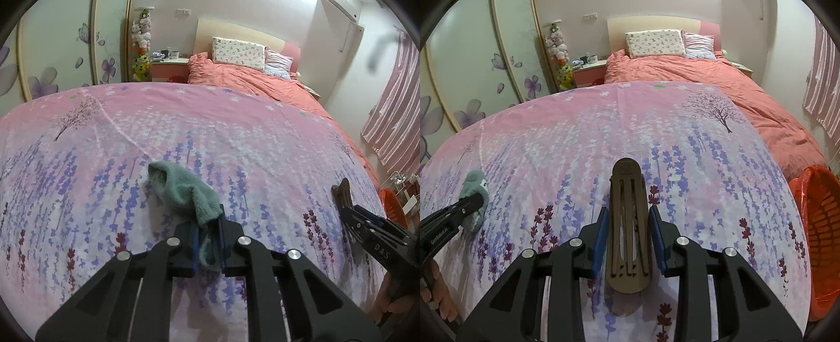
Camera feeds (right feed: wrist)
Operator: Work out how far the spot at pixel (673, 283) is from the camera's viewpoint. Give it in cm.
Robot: About 9.4 cm
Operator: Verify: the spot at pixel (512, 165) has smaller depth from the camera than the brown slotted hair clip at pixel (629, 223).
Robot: No
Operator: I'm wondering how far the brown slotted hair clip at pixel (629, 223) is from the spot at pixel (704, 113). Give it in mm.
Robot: About 209 mm
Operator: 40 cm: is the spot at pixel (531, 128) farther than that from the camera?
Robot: No
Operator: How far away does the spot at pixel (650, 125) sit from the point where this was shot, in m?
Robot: About 0.210 m
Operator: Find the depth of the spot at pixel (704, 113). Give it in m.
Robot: About 0.225 m
